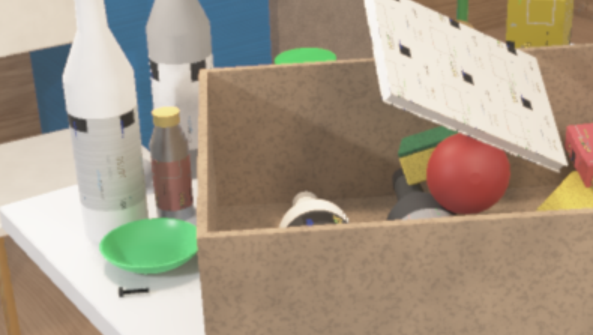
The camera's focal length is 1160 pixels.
Please compare the bowl seen at x=150, y=245 and pixel x=275, y=260 and say which is nearer to the camera. pixel x=275, y=260
Looking from the camera, how much further away is the bottle seen at x=171, y=165 than pixel x=463, y=247? In m, please. 0.35
Depth-wise, which is further back, pixel x=246, y=253 or pixel x=557, y=98? pixel x=557, y=98
I want to know how far the bottle seen at x=171, y=165 is from the bowl seen at x=150, y=245. In m, please. 0.09
